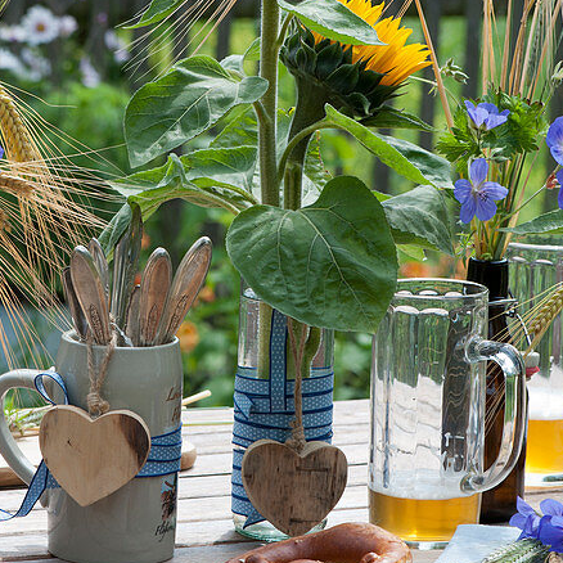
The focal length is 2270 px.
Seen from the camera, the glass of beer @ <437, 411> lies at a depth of 1.38 m.
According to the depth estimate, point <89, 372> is 1.36 m from the camera.
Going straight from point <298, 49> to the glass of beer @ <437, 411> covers 0.24 m.
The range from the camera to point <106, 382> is 1.36 m.
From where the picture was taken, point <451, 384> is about 1.38 m away.
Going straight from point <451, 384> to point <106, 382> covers 0.21 m.
